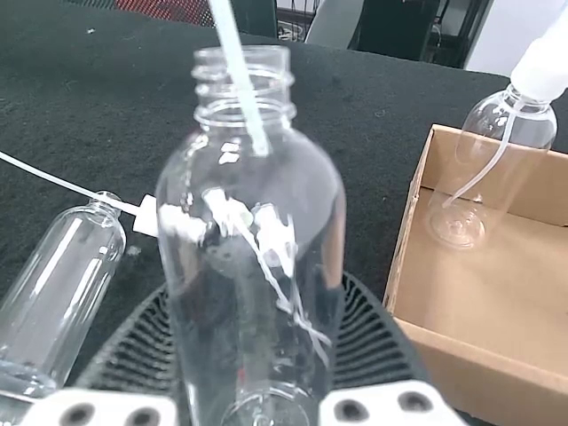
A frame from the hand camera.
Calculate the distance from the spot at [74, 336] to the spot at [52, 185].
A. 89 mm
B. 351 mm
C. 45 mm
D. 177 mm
D

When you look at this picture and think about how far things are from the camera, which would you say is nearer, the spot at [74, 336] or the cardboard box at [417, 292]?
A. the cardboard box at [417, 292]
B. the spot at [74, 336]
B

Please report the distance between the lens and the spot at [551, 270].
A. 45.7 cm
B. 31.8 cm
B

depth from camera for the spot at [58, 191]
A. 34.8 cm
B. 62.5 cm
A

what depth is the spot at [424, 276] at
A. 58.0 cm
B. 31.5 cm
B

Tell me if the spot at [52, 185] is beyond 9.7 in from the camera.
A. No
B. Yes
B

